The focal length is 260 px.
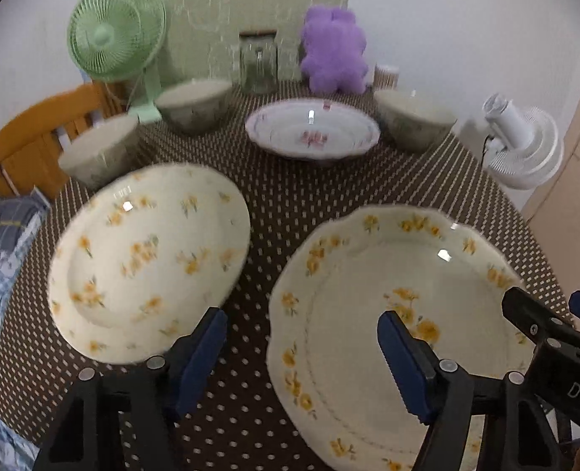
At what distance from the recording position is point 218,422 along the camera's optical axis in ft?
0.43

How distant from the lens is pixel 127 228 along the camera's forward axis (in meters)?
0.23

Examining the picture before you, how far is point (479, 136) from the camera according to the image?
26.34 inches

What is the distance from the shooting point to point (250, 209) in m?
0.26

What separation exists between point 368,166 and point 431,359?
0.27 m

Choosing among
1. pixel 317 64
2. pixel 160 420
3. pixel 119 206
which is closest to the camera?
pixel 160 420

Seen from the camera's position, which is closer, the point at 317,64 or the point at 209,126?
the point at 209,126

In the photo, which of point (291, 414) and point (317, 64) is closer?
point (291, 414)

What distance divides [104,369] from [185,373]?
0.15m

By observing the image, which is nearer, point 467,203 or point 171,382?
point 171,382

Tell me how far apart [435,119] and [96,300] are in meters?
0.47

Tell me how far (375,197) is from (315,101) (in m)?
0.20

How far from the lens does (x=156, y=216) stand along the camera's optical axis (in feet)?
0.77

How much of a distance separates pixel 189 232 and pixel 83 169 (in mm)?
162

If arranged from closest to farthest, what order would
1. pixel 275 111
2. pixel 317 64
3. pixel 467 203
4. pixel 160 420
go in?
pixel 160 420, pixel 467 203, pixel 275 111, pixel 317 64

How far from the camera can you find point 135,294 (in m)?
0.18

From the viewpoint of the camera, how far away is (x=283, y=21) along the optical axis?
431mm

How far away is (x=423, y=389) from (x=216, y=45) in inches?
26.08

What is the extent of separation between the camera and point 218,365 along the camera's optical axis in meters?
0.16

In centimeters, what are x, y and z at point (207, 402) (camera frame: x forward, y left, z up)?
(14.1, 5.7, -11.2)

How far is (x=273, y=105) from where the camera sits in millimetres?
353

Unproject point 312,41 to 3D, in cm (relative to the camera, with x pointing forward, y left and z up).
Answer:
(41.3, -4.1, 39.4)

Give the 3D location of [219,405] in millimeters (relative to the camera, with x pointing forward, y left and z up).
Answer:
(140, 48, -112)
